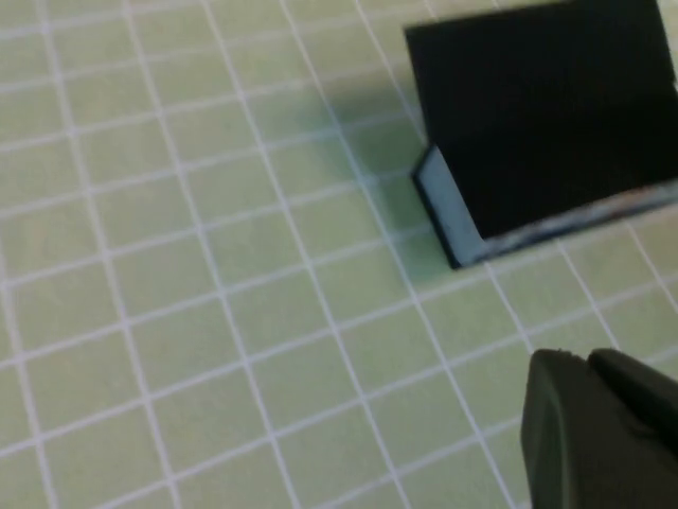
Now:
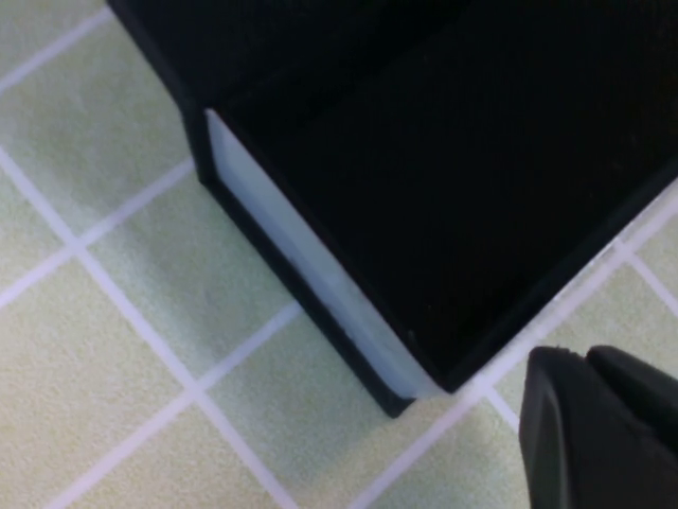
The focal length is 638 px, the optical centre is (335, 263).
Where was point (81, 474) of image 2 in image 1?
[342, 243]
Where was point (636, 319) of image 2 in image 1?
[560, 263]
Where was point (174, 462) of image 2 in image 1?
[375, 251]
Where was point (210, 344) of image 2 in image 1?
[396, 217]
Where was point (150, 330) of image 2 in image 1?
[377, 206]
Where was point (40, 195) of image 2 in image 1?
[349, 150]
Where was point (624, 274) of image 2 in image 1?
[560, 246]
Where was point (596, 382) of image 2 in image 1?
on the gripper
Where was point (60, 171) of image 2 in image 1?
[358, 144]
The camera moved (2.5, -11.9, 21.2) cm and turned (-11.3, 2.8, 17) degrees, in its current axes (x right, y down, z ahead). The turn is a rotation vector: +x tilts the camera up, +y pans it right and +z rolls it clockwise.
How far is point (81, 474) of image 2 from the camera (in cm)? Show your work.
Match in image 1: (342, 243)
Lens distortion: small
With the camera's turn undone = (342, 243) rotated by (11.3, -2.8, -17) degrees = (286, 120)
Parallax in y = 120 - 474 = -354 px
Pixels from centre = 120 - 263 = -143 px
Depth = (focal length · move down - pixels from centre · move ahead) / parallax = (638 · (-11.9) - (-143) · 21.2) / (-354) = (-7592.2 - (-3031.6)) / (-354) = -4560.6 / (-354) = 12.9 cm
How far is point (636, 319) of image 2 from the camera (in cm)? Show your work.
Match in image 1: (560, 263)
Lens distortion: small
With the camera's turn undone = (560, 263) rotated by (11.3, -2.8, -17) degrees = (503, 75)
Parallax in y = 75 - 319 = -244 px
Pixels from centre = 75 - 263 = -188 px
Depth = (focal length · move down - pixels from centre · move ahead) / parallax = (638 · (-11.9) - (-188) · 21.2) / (-244) = (-7592.2 - (-3985.6)) / (-244) = -3606.6 / (-244) = 14.8 cm
